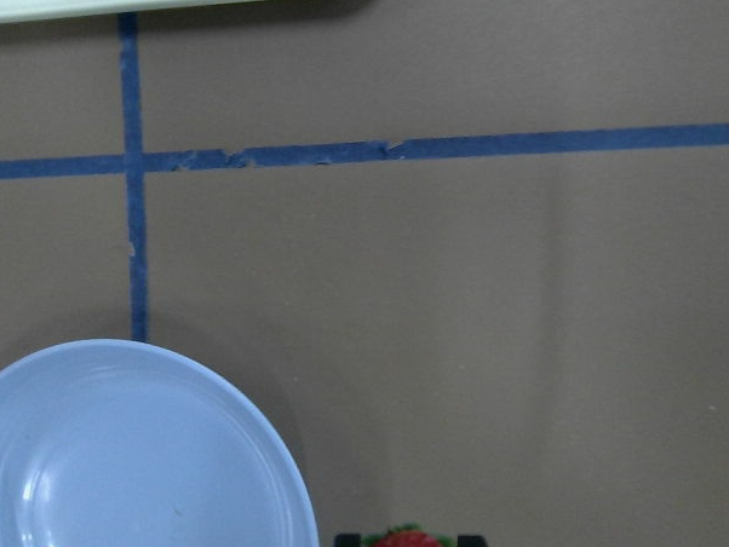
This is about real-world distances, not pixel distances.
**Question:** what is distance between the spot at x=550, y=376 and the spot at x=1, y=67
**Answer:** 12.6 inches

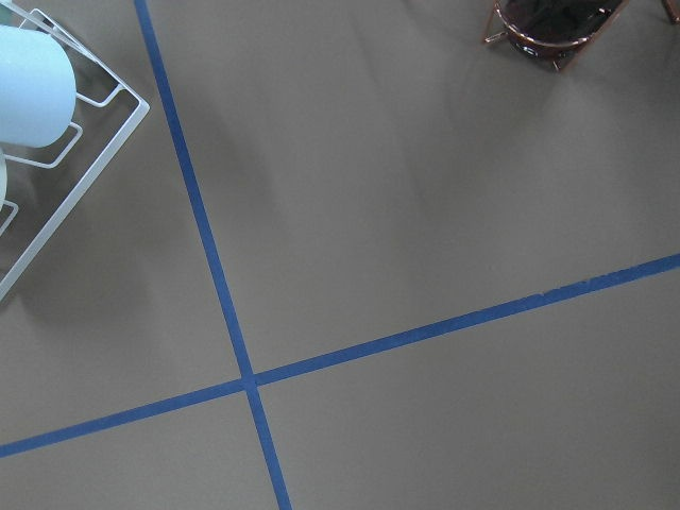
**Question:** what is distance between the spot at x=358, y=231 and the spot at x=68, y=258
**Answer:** 9.8 inches

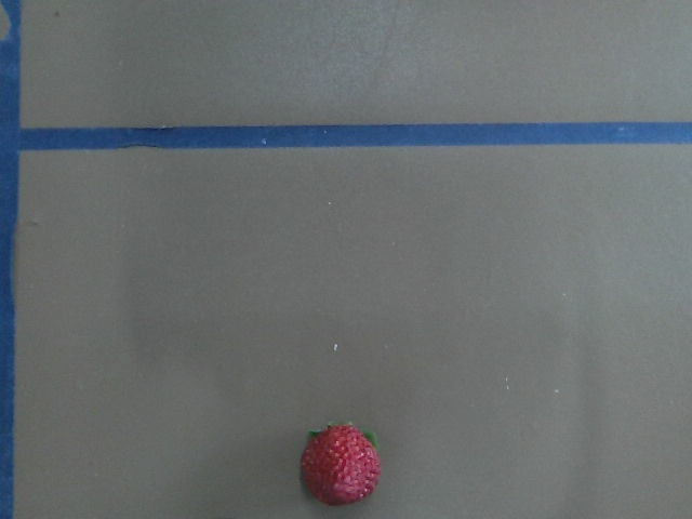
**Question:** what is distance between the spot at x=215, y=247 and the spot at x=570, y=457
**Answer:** 7.3 inches

